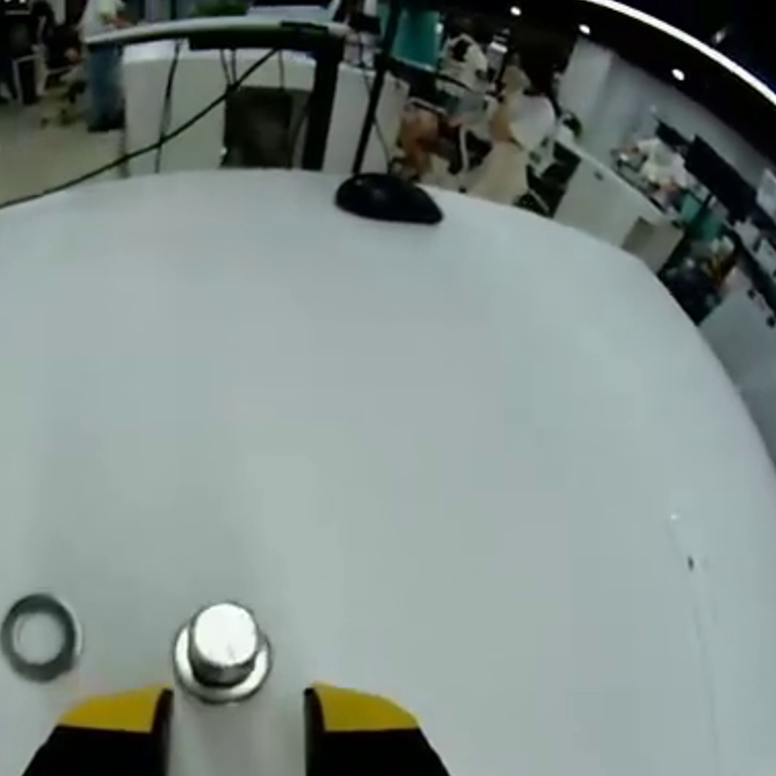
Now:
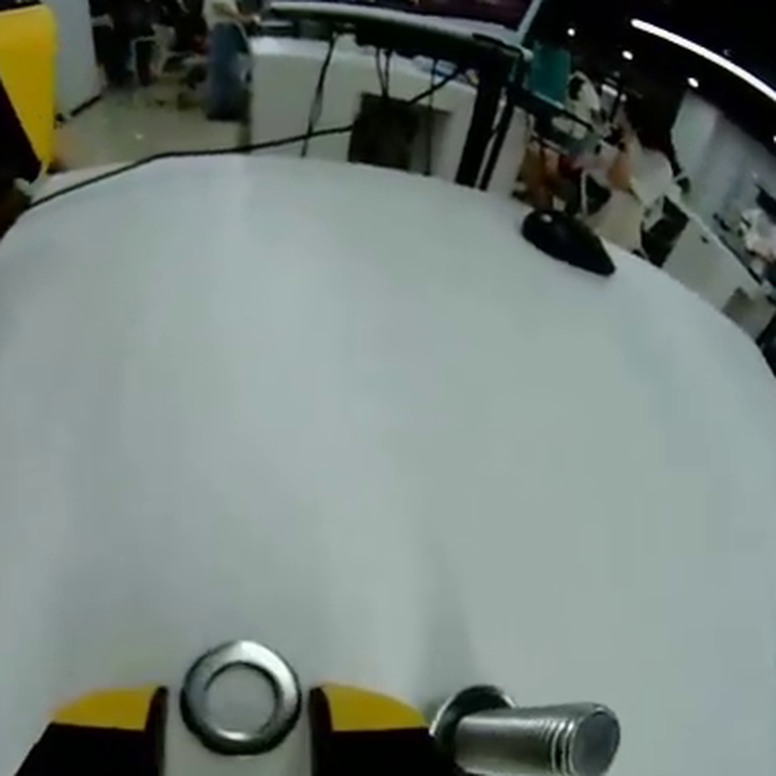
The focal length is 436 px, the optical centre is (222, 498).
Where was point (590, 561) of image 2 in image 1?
[376, 486]
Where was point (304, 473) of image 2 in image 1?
[87, 457]
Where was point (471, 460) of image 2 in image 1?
[236, 420]
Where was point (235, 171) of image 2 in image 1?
[66, 204]
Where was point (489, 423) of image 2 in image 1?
[259, 385]
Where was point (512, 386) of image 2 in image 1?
[290, 347]
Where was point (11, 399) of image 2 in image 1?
out of view
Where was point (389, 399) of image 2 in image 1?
[162, 384]
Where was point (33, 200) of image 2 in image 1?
out of view
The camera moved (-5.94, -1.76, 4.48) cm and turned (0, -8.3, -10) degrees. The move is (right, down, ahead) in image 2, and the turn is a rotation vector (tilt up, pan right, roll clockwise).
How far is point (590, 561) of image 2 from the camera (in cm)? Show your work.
Match in image 1: (376, 486)
Lens distortion: too large to triangulate
Estimated depth ~ 13.6 cm
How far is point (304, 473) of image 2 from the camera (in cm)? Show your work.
Match in image 1: (87, 457)
Lens distortion: small
With the camera's turn undone = (87, 457) rotated by (0, 8.3, 10) degrees = (162, 442)
Disparity in x = 162 - 304 = -142 px
Pixels from centre = 162 - 222 = -60 px
Depth = (focal length * move right - pixels from centre * move ahead) / disparity = (436 * (-5.94) - (-60) * 4.48) / (-142) = (-2589.84 - (-268.8)) / (-142) = -2321.04 / (-142) = 16.3 cm
